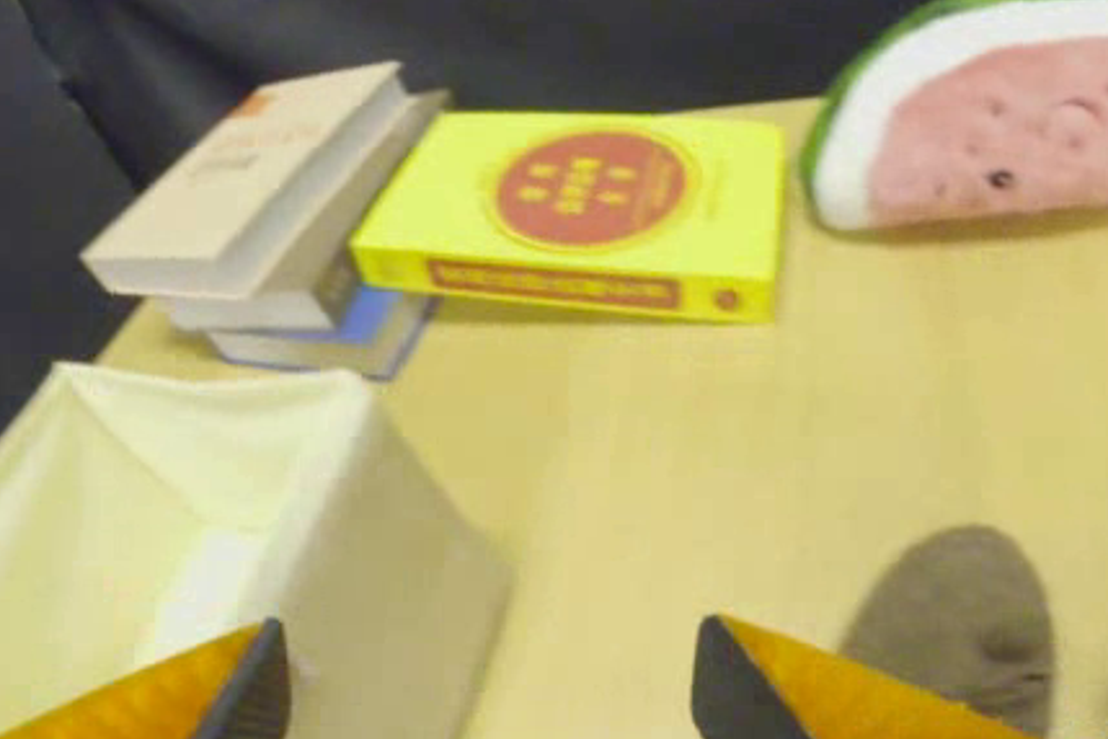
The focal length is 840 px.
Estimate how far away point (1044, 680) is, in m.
0.24
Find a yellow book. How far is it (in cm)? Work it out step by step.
Position in the image: (590, 213)
Opposite edges: (384, 191), (781, 225)
Size in the image = sqrt((781 - 384)^2 + (225 - 191)^2) = 398 px
Physical size: about 26.8 cm
Depth = focal length * physical size / size in the image = 840 * 26.8 / 398 = 56.6 cm
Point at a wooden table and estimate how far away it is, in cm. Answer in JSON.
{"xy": [897, 404], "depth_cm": 39.3}
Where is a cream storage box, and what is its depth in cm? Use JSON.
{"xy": [280, 533], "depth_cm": 24.7}
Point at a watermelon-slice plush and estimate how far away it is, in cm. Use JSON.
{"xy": [1031, 107], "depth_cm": 40.4}
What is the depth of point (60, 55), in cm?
101.0
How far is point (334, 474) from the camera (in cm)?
26.7
